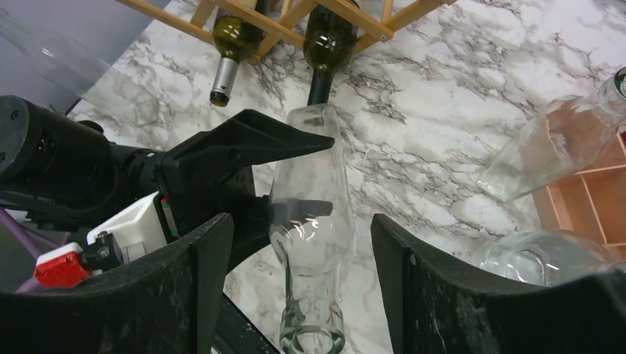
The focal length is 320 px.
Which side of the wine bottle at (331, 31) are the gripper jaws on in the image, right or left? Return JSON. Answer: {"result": "left"}
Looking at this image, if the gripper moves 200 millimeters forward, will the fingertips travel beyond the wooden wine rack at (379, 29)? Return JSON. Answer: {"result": false}
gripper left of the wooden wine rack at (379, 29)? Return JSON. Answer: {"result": true}
